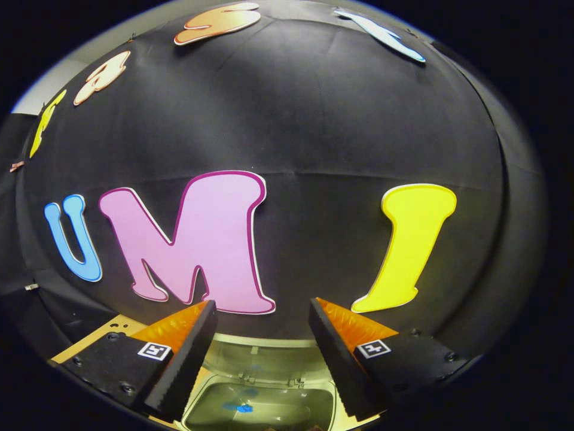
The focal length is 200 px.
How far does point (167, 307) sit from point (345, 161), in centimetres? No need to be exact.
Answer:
50 centimetres
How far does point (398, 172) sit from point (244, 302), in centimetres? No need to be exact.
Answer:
36 centimetres
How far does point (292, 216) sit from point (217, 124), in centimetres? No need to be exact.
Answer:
18 centimetres
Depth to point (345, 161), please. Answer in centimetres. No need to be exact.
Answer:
24 centimetres
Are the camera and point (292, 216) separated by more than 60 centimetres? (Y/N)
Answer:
N
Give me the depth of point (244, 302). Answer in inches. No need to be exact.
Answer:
13 inches
